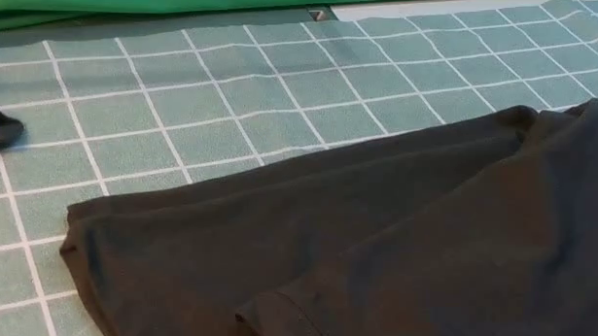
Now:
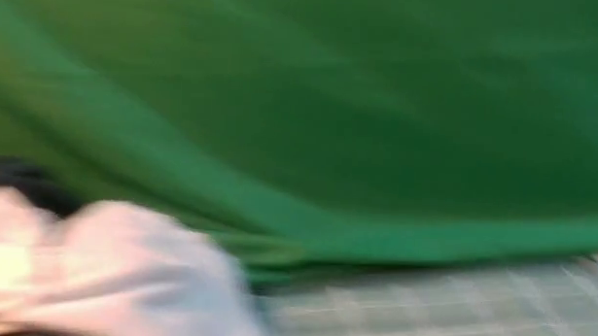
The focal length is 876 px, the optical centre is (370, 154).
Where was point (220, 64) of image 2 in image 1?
out of view
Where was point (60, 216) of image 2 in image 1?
out of view
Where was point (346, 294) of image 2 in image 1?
[52, 47]
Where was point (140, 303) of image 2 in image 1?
out of view
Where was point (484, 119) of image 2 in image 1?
out of view
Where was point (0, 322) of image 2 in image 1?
out of view
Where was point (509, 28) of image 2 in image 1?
out of view
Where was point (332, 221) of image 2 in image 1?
out of view
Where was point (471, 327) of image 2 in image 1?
[187, 82]
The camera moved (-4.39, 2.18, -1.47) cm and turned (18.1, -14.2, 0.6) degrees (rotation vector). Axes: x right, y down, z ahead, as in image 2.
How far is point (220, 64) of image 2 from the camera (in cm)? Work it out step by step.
Same point in image 1: out of view, so can't triangulate
Estimated depth ≈ 63.9 cm
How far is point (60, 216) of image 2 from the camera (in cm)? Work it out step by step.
Same point in image 1: out of view, so can't triangulate
Estimated depth ≈ 55.9 cm
